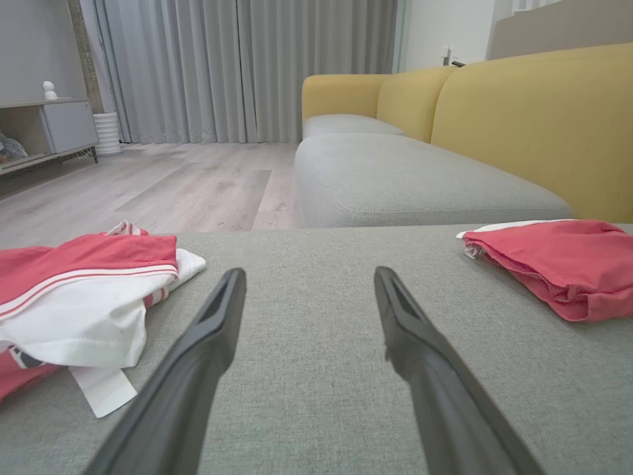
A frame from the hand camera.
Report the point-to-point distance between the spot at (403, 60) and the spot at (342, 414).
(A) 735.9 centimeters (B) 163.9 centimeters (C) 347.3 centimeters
C
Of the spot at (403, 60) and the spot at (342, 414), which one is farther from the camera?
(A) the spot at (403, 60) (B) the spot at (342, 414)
A
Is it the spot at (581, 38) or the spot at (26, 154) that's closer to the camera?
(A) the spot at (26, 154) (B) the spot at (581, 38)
B
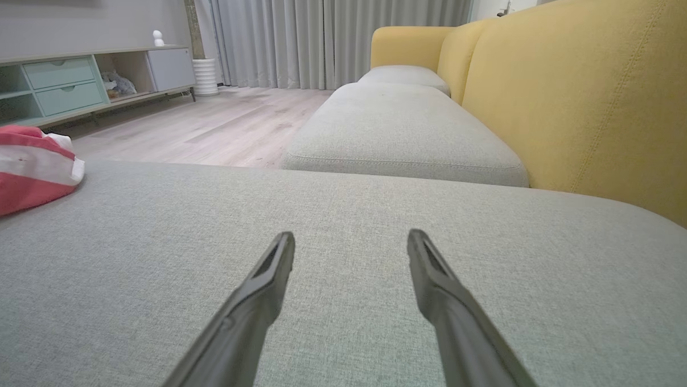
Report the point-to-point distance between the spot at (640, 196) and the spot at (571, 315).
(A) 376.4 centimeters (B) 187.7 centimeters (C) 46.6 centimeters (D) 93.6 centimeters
C
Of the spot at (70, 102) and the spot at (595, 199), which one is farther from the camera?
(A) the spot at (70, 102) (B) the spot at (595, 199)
A
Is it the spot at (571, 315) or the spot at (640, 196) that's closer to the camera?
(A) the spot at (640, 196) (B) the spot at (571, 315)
B
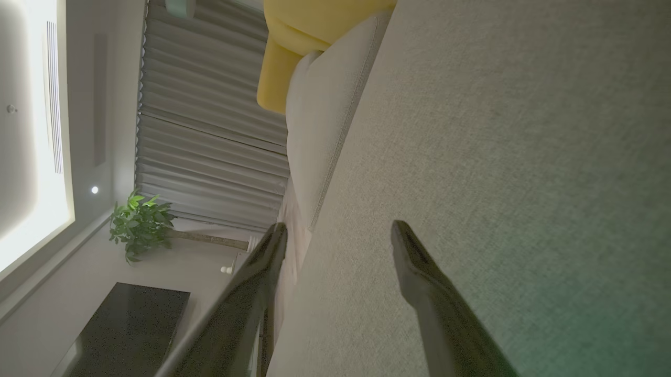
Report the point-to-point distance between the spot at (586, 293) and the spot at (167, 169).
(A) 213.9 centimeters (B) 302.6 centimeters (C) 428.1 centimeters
C
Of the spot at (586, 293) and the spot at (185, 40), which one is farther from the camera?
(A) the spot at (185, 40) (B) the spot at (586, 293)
A
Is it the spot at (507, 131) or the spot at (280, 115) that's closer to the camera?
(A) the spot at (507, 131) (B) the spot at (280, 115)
A
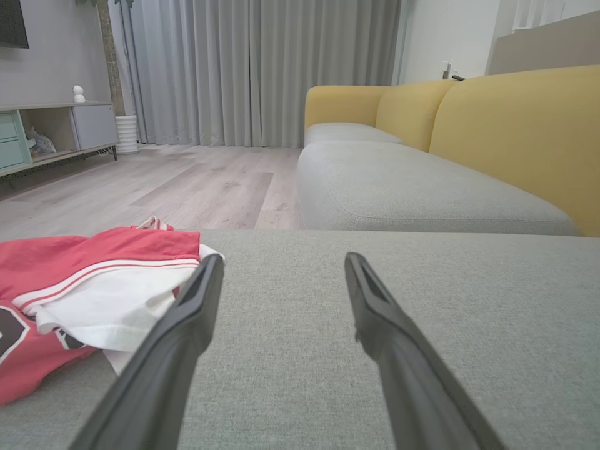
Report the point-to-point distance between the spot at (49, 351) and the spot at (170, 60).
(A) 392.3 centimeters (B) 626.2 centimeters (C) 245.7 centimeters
A
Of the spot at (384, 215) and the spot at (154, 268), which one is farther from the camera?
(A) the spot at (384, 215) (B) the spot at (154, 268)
A
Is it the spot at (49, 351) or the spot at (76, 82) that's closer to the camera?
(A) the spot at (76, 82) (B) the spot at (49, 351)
B
